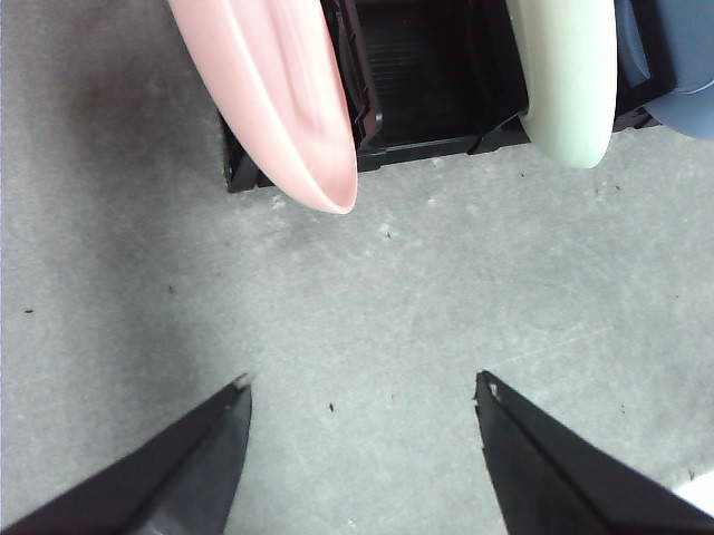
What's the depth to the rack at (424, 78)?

about 37 cm

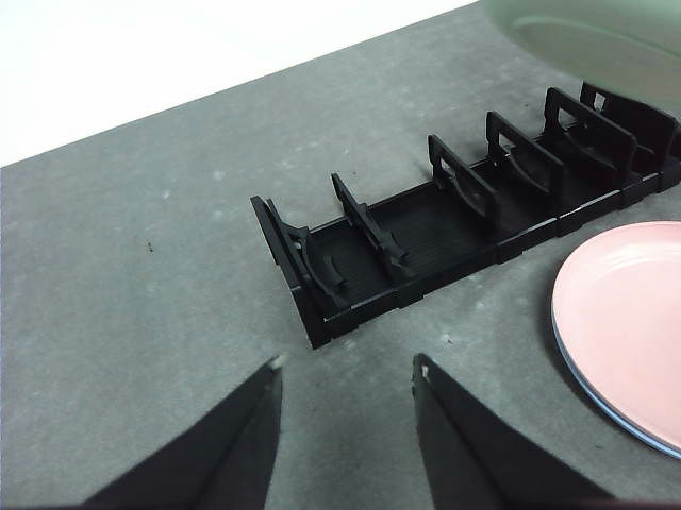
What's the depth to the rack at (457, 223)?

about 46 cm

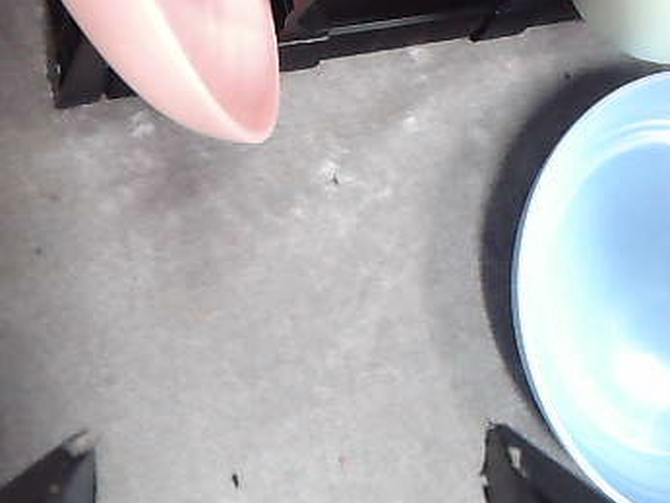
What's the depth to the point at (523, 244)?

about 37 cm

